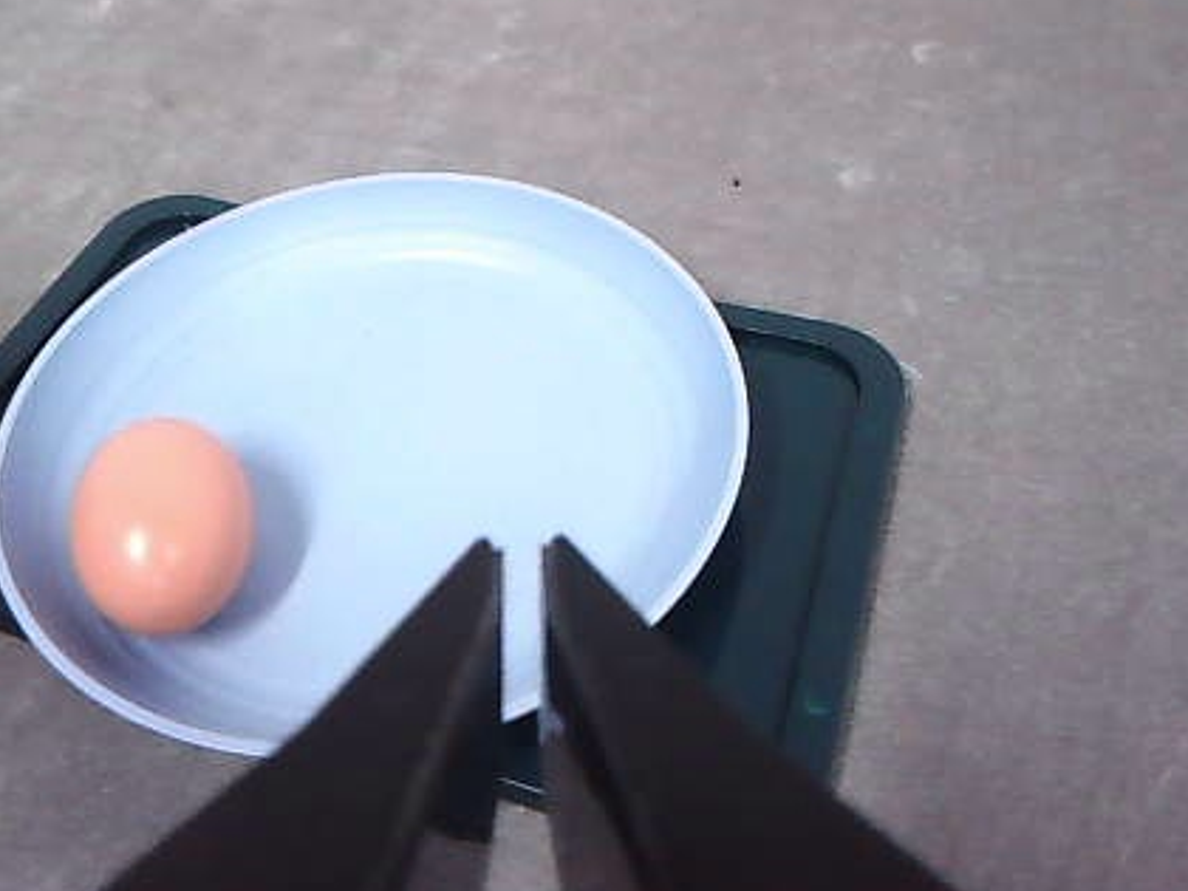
- With the gripper opened to 3 centimeters, will the pinkish-brown egg fit between the fingers? Yes or no?
- no
- Let me know the depth of the pinkish-brown egg.
- 30.4 centimeters
- Guess how far the black tray is from the lens.
- 32.0 centimeters
